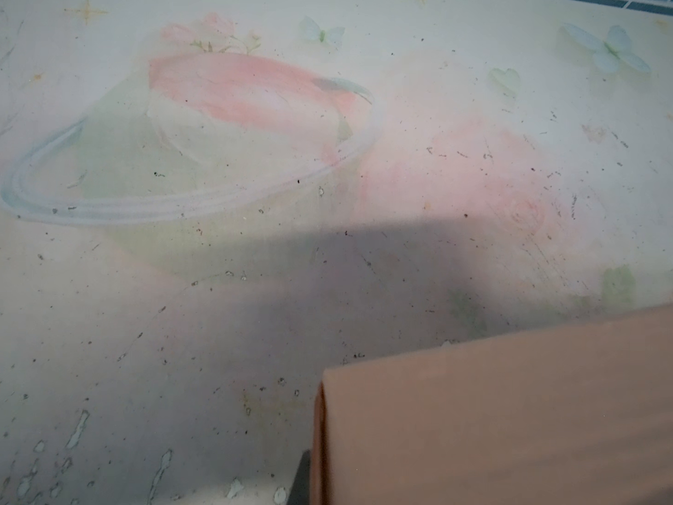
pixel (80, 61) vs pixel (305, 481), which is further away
pixel (80, 61)
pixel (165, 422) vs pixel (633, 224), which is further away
pixel (633, 224)
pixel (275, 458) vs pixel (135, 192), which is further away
pixel (135, 192)
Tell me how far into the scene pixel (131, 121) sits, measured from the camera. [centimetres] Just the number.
22.0
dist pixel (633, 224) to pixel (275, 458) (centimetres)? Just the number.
35.9
